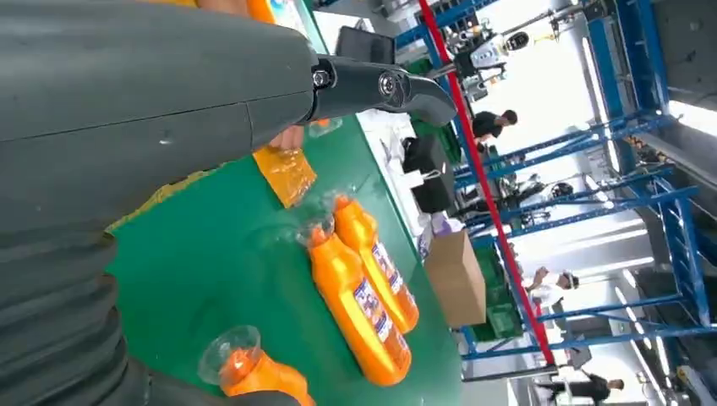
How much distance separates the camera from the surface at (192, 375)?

0.341 m

